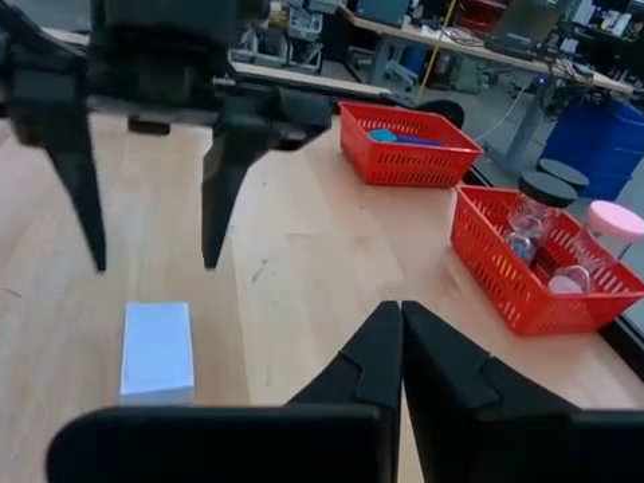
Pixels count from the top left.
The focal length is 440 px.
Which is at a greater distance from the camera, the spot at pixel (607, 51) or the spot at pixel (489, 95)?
The spot at pixel (489, 95).
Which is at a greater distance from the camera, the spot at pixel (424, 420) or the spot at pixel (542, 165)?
The spot at pixel (542, 165).
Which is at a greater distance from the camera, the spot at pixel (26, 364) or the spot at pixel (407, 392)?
The spot at pixel (26, 364).
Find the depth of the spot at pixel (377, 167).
About 0.470 m.
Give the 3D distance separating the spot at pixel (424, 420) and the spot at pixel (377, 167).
About 0.410 m.
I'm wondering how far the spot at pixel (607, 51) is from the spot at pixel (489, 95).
About 1.045 m.
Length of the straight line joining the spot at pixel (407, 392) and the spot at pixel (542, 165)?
About 0.335 m.
